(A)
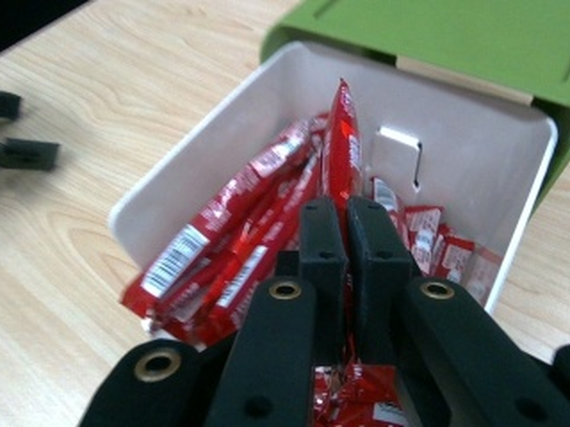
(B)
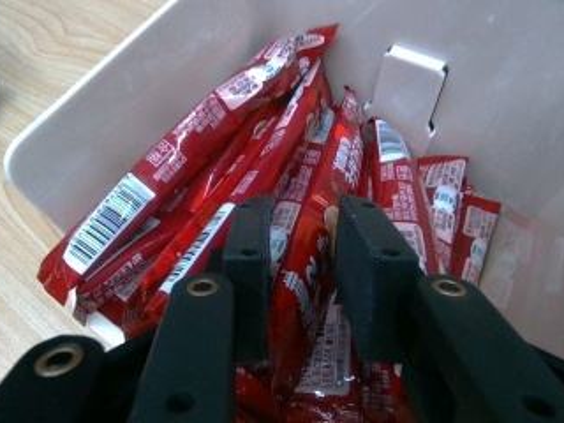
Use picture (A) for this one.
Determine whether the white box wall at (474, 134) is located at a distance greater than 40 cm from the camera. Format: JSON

{"value": false}

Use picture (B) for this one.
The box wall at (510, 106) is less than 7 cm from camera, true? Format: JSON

{"value": false}

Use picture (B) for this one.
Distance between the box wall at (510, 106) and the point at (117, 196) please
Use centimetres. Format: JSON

{"value_cm": 14}

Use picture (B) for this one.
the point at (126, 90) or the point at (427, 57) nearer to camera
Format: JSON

{"value": "point at (126, 90)"}

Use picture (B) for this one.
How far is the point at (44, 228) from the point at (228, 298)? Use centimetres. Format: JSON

{"value_cm": 20}

